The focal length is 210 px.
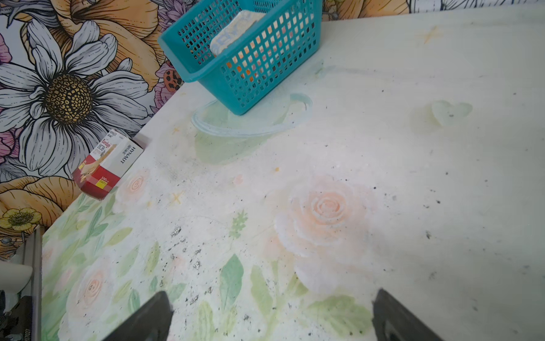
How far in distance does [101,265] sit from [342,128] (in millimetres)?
420

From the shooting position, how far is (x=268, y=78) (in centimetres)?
35.6

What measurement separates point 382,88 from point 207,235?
0.953 ft

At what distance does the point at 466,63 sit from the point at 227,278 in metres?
0.354

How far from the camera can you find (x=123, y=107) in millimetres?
550

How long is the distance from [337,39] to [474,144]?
0.909 ft

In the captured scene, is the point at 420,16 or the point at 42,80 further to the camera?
the point at 42,80

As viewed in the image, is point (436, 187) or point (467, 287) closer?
point (467, 287)

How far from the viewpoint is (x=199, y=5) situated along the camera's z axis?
0.514m

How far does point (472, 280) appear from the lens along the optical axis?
0.473 ft

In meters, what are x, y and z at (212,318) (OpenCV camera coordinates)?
(-0.063, 0.144, 0.205)

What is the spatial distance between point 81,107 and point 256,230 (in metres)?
0.543

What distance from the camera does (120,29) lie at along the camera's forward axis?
19.75 inches

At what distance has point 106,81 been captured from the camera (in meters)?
0.512

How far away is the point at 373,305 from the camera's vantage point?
86mm

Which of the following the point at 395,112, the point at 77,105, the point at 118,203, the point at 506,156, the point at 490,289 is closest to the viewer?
the point at 490,289

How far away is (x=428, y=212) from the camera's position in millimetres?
178

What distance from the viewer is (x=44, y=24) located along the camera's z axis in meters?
0.423

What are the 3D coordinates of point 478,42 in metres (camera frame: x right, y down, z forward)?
(0.241, -0.139, 0.253)

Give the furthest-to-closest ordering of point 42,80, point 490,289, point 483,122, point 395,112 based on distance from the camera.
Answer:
point 42,80, point 395,112, point 483,122, point 490,289

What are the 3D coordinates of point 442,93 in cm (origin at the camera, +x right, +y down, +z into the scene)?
(18.9, -8.0, 23.6)

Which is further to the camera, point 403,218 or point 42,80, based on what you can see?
point 42,80

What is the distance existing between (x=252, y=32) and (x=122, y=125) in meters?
0.475
